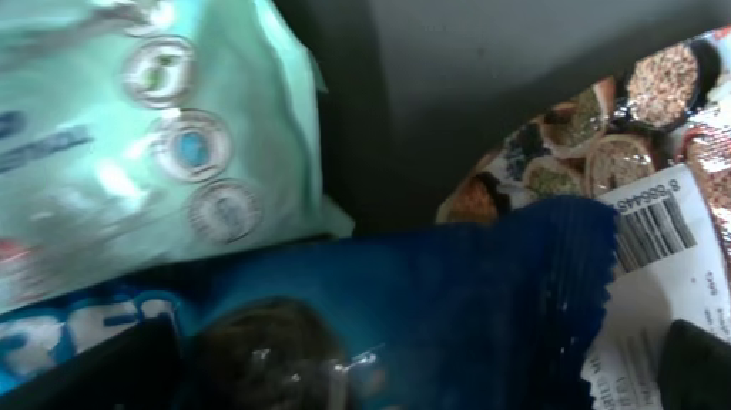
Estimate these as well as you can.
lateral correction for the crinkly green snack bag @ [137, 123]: Left
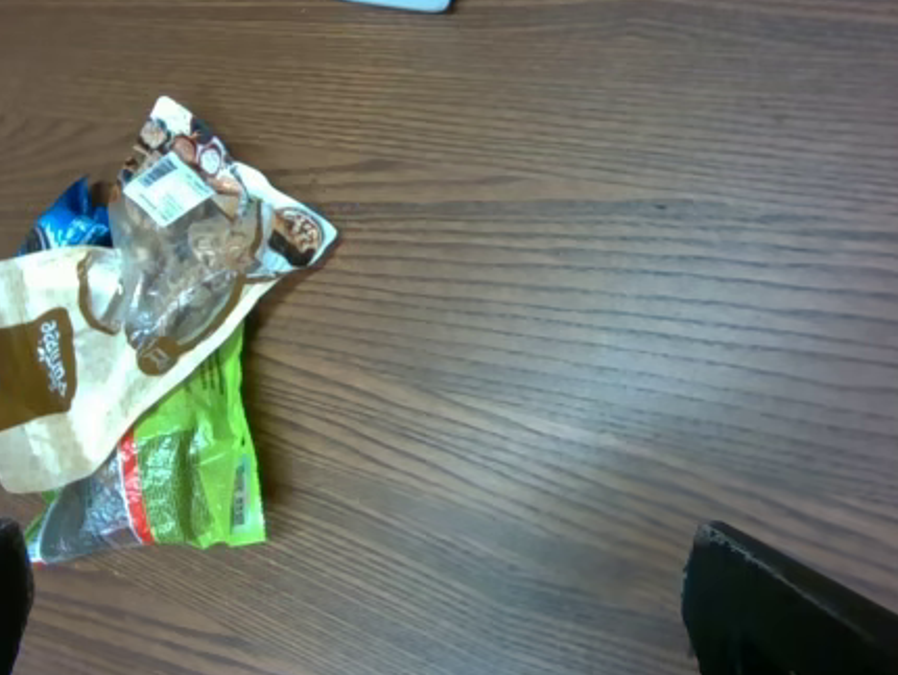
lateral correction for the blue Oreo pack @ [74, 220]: Left
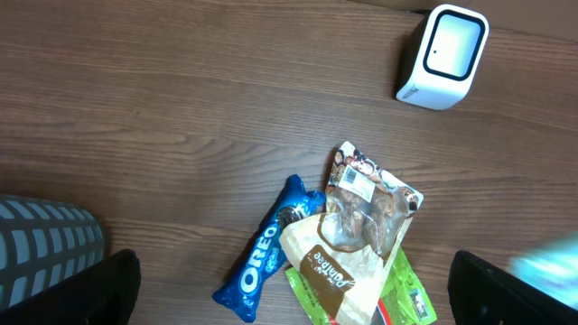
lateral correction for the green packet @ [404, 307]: Right
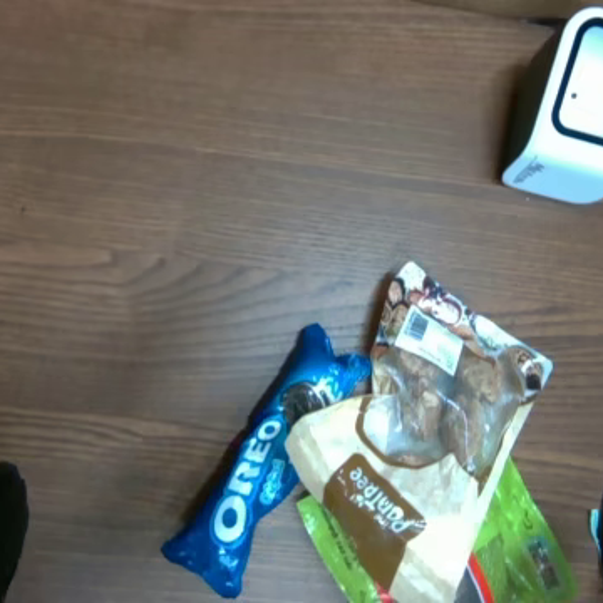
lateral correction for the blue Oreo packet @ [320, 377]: Right
